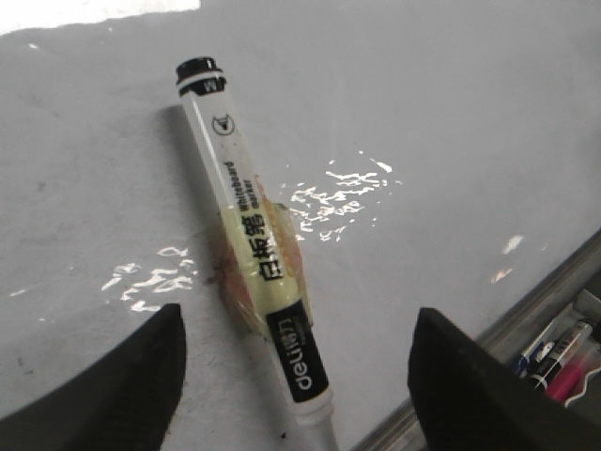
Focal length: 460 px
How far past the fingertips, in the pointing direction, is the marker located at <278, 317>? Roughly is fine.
0.02 metres
